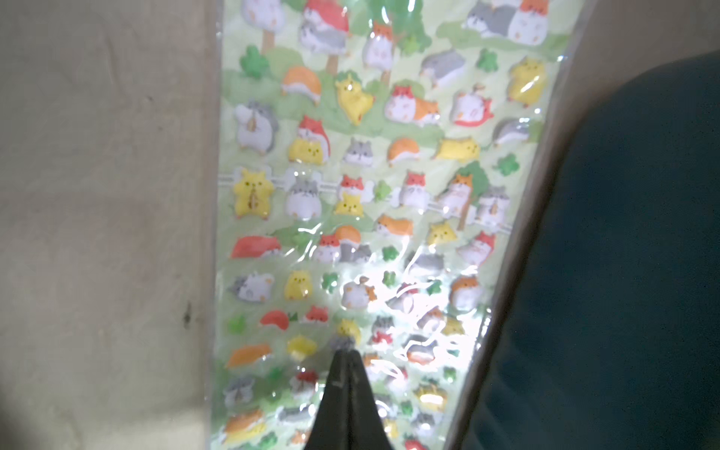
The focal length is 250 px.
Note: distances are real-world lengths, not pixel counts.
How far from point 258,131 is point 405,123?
44 millimetres

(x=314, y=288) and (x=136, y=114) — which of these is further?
(x=314, y=288)

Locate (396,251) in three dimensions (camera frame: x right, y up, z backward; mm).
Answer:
(17, -11, -90)

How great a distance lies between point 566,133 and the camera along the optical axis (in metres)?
0.09

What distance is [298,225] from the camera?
0.262 feet

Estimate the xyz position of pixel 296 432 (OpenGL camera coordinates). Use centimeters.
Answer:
(-2.1, -8.0, -10.0)

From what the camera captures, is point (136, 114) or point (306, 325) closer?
point (136, 114)

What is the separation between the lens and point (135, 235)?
0.07 meters

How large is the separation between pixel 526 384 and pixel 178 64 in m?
0.15

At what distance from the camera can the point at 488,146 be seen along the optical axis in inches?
3.45

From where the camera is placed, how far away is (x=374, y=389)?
0.10 m

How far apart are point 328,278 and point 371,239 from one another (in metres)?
0.02

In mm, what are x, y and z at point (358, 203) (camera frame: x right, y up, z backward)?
(3, 4, -83)

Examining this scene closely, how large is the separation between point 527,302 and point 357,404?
8.2 centimetres

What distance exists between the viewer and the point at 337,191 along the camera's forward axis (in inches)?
3.15

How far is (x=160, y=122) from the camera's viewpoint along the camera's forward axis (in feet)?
0.21

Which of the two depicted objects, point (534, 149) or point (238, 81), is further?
point (534, 149)

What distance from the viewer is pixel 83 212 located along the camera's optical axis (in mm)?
65

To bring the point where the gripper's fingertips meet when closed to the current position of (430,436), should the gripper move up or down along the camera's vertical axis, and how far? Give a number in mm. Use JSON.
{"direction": "down", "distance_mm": 49}

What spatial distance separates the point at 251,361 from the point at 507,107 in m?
0.12

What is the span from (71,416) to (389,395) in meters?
0.11

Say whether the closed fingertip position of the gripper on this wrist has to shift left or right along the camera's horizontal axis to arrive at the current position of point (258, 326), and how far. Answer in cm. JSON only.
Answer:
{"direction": "left", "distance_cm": 3.0}

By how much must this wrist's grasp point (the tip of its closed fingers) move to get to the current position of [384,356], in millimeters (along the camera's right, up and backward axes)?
(15, -1, -6)

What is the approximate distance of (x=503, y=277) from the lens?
10.7cm

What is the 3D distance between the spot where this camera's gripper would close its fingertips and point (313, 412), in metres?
0.03
